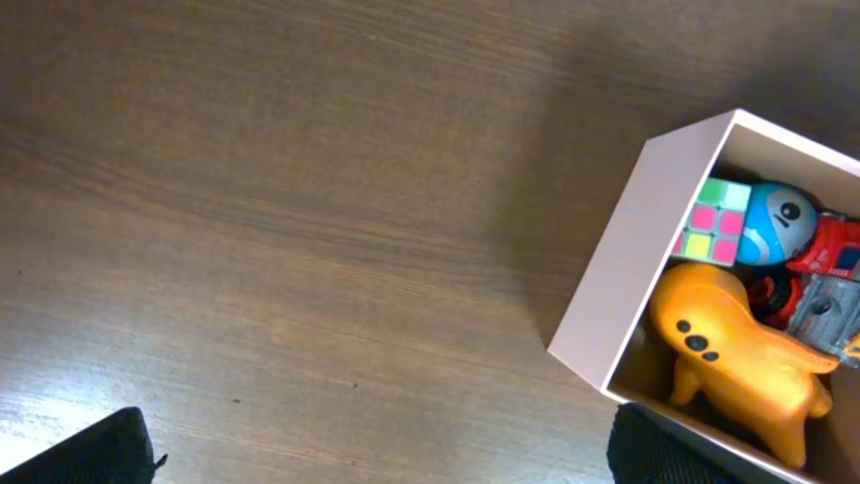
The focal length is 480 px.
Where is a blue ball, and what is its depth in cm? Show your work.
Position in the image: (782, 214)
Edges: (771, 263), (788, 188)
Size in pixels = √((788 − 771)² + (263 − 188)²) = 77 px
Real size ≈ 5.3 cm
Distance from the camera = focal length × real size / size in pixels = 480 × 5.3 / 77 = 33.0 cm
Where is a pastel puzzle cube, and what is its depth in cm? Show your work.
Position in the image: (706, 242)
Edges: (703, 260), (720, 180)
Size in pixels = √((720 − 703)² + (260 − 180)²) = 82 px
Real size ≈ 5.6 cm
Distance from the camera = focal length × real size / size in pixels = 480 × 5.6 / 82 = 32.8 cm
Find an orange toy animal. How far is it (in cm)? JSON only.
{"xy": [743, 363], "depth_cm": 32.1}
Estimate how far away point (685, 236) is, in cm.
32.9
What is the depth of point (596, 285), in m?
0.354
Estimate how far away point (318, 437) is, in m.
0.401
